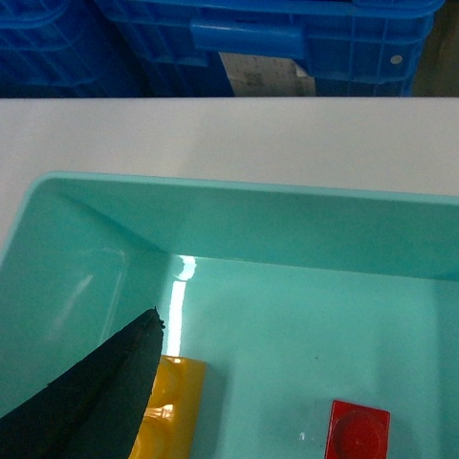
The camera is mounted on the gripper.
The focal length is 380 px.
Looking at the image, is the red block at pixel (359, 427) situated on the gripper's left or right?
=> right
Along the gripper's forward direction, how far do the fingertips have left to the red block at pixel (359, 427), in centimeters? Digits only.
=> 3
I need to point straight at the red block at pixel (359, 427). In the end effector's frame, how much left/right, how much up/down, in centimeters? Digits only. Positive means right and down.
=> [3, 9]
